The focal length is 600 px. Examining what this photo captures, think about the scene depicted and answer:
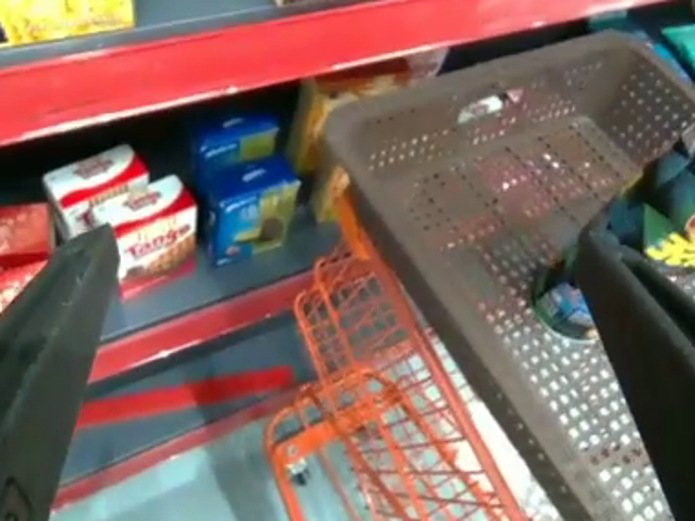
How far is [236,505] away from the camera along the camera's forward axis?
39.64 inches

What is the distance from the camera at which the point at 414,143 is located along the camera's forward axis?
1.549 feet

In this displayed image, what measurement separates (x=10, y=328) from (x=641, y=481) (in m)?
0.437

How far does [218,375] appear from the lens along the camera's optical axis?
96.7cm

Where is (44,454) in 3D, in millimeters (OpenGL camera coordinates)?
(-45, -28, -85)

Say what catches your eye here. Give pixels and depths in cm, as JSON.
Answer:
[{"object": "grey perforated cart basket", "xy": [513, 212], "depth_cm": 50.3}]

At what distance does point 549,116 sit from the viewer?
54.9cm

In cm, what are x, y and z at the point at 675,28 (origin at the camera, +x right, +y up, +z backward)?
(55.7, 39.7, -106.8)

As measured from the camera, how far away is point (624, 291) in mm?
110

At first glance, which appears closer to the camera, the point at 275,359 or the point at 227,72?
the point at 227,72

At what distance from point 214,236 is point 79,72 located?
34.1cm

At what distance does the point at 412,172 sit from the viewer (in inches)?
19.33

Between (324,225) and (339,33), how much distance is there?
1.273 feet

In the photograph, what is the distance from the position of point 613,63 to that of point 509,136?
4.43 inches

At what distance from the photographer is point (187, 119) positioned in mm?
655

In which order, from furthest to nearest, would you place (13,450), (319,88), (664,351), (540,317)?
(319,88) → (540,317) → (664,351) → (13,450)

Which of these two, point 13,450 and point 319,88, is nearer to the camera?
point 13,450

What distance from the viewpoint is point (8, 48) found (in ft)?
1.011
